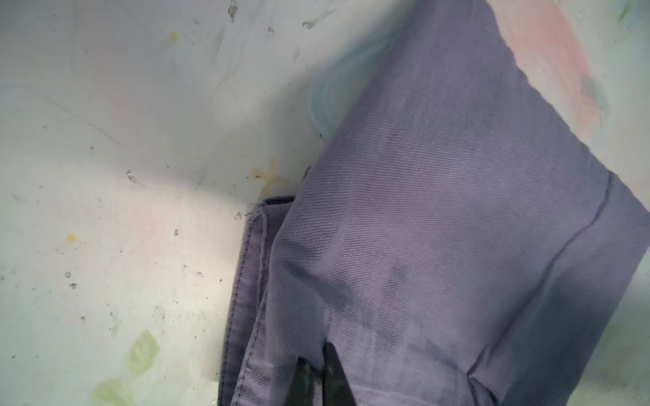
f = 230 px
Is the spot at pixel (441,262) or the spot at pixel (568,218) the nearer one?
The spot at pixel (441,262).
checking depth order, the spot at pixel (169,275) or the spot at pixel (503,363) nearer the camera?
The spot at pixel (169,275).
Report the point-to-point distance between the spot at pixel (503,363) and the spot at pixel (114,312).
30.9 centimetres.
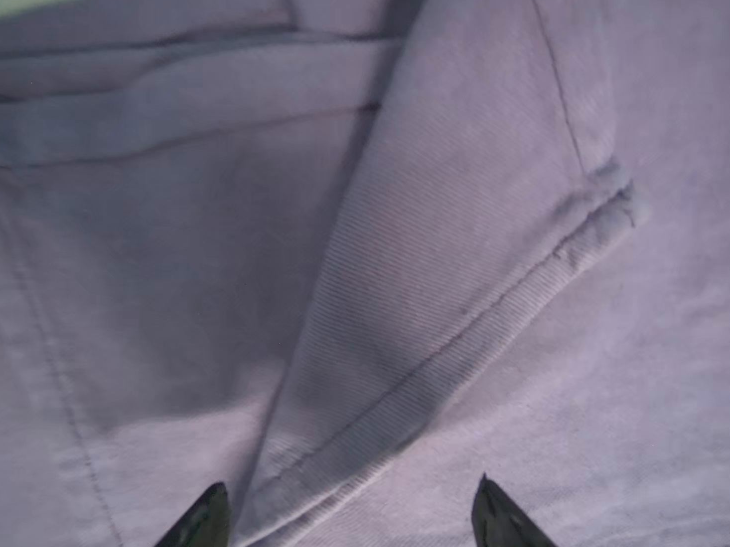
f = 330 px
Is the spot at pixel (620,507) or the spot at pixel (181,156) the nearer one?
The spot at pixel (181,156).
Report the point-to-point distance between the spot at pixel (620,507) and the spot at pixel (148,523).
19.8 centimetres.
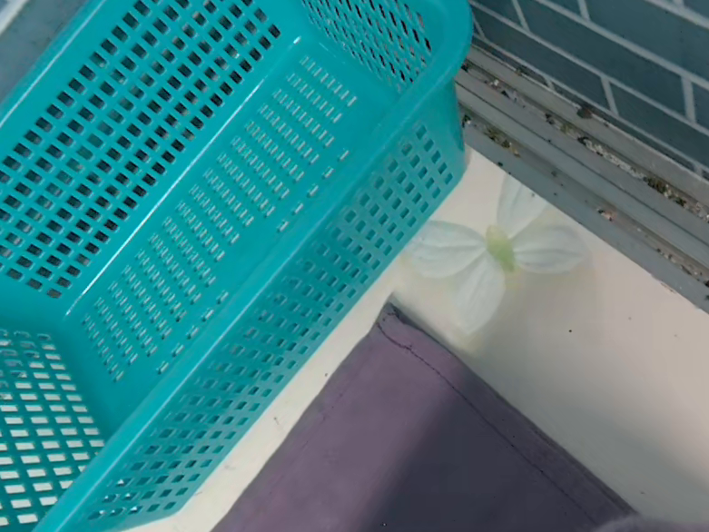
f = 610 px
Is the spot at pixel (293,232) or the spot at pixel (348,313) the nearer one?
The spot at pixel (293,232).
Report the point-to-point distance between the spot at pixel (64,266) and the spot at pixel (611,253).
39.5 centimetres.
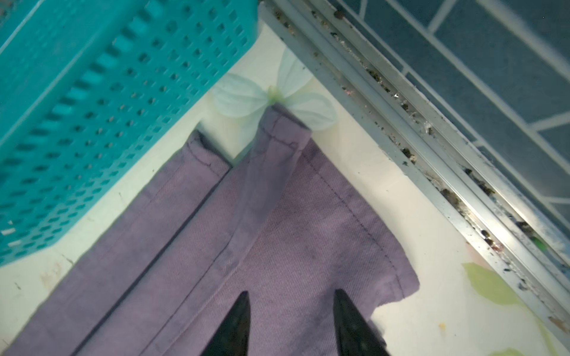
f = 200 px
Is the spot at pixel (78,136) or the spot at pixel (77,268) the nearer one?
The spot at pixel (78,136).
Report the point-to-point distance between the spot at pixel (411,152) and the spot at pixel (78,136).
23.7 centimetres.
